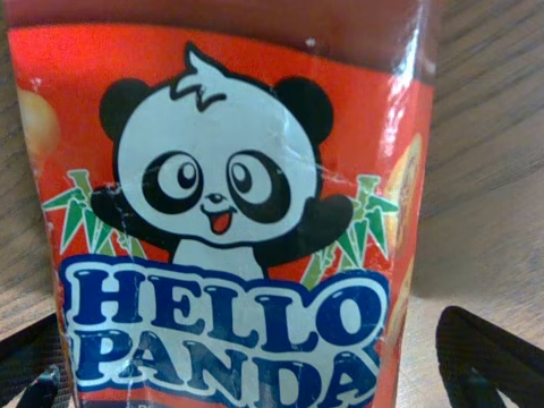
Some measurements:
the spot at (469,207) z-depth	10 centimetres
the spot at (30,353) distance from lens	8 centimetres
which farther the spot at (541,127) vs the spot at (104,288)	The spot at (541,127)
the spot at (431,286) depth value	11 centimetres
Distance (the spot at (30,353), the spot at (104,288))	3 centimetres
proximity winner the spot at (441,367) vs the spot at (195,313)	The spot at (195,313)
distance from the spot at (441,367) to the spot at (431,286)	2 centimetres
